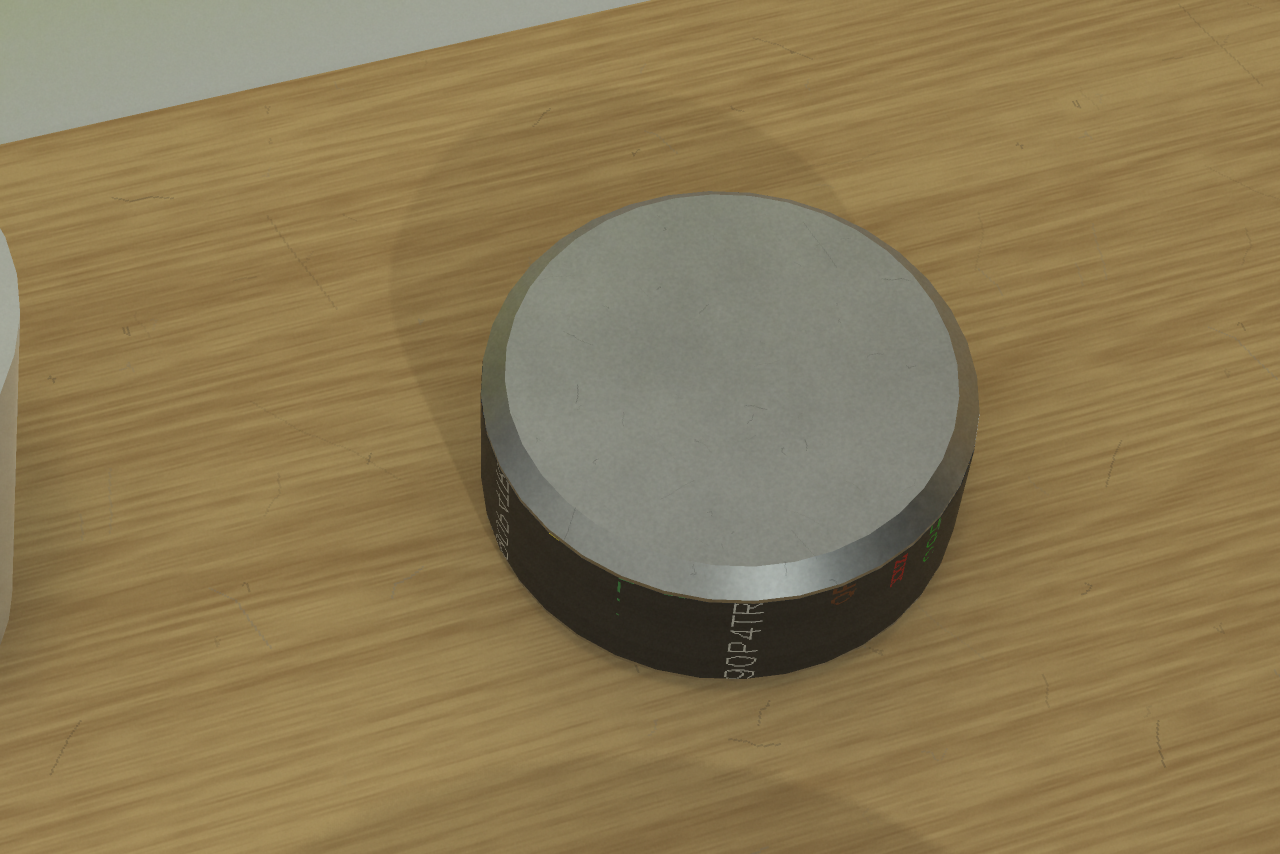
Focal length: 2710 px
the can at (725, 434) depth value (centimeters) = 45.1
estimated depth of the surface at (518, 324) (centimeters) = 46.2
spatial distance the surface at (592, 539) to the can at (725, 434) (centimeters) = 3.0
the surface at (592, 539) camera depth (centimeters) = 44.1
camera proximity the surface at (535, 208) vs the surface at (523, 527) = surface at (523, 527)
